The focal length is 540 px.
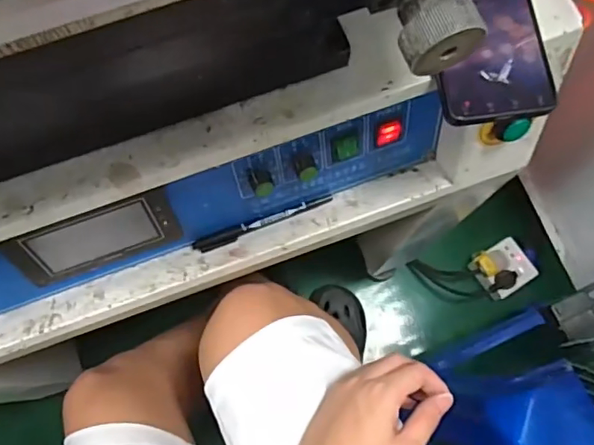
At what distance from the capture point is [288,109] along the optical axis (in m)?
0.385

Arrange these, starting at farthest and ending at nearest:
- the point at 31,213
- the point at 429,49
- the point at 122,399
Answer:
the point at 122,399 > the point at 31,213 > the point at 429,49

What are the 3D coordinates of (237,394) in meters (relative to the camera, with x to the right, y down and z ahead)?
(-0.052, 0.150, 0.469)

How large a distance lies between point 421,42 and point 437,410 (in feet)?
1.017

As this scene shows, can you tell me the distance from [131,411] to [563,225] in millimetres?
794

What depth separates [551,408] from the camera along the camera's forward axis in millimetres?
587

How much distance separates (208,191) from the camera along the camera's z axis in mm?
458

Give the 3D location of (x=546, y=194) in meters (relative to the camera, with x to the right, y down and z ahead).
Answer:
(0.447, -0.050, 1.003)

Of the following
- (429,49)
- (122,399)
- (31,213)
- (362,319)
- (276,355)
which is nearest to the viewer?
(429,49)

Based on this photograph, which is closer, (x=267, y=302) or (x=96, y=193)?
(x=96, y=193)

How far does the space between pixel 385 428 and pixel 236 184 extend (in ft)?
0.748

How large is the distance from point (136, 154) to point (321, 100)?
5.39 inches

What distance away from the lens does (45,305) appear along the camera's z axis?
1.597 feet

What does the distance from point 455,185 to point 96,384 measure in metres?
0.422

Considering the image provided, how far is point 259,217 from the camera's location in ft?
1.667

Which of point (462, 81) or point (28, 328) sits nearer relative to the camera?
point (462, 81)

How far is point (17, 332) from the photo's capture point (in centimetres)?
47.5

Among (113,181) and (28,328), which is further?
(28,328)

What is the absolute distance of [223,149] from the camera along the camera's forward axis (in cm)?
37.8

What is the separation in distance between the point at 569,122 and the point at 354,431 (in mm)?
724

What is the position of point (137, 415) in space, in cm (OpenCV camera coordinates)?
(-17.3, 20.9, 57.7)

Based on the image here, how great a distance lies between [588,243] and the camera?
950mm

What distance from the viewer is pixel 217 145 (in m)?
0.377
